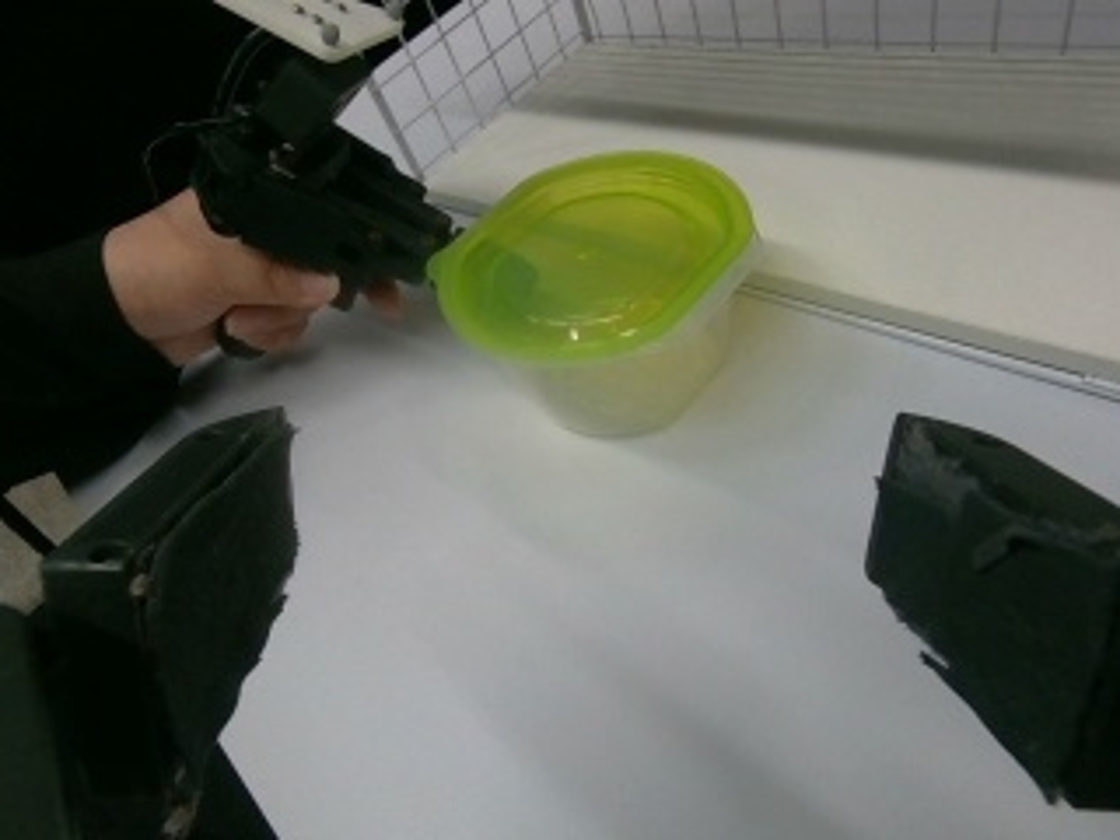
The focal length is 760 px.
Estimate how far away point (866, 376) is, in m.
0.257
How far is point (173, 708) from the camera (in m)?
0.067
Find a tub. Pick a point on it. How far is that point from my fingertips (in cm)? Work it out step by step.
Where the fingertips would meet: pixel (566, 463), depth ≈ 11.2 cm
Tub: pixel (607, 264), depth ≈ 25.2 cm
Ahead = object depth - fingertip depth = 25.2 - 11.2 = 14.0 cm
Right of the fingertips ≈ 2.5 cm
Down from the fingertips ≈ -5.8 cm
Distance = sqrt(ahead^2 + right^2 + down^2) = sqrt(14.0^2 + 2.5^2 + (-5.8)^2) = 15.4 cm
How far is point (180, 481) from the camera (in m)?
0.076
